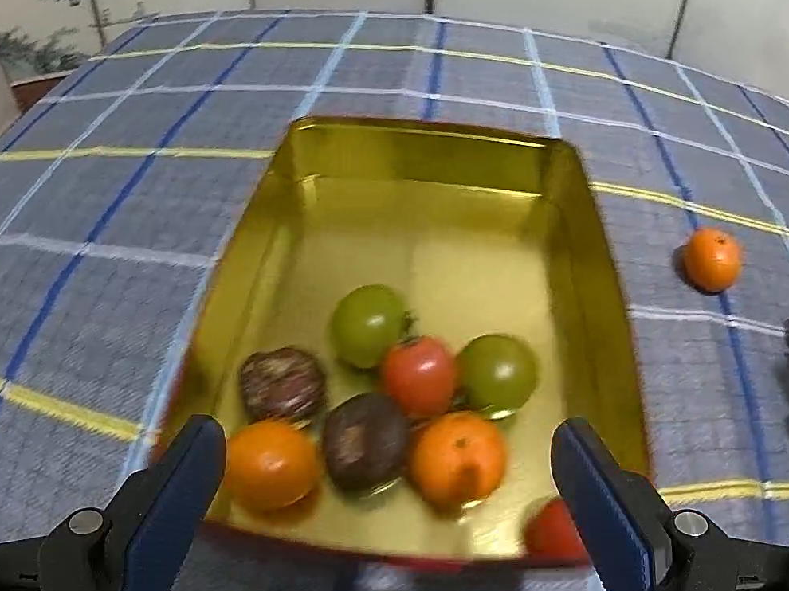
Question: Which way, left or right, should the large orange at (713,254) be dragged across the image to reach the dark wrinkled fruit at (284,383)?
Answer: Left

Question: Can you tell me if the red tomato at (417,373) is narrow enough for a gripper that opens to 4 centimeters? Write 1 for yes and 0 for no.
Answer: 1

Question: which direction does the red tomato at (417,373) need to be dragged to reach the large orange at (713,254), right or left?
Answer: Right

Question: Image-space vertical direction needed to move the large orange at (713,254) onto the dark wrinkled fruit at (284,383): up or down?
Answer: Down

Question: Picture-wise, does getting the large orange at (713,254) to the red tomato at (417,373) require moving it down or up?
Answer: Down

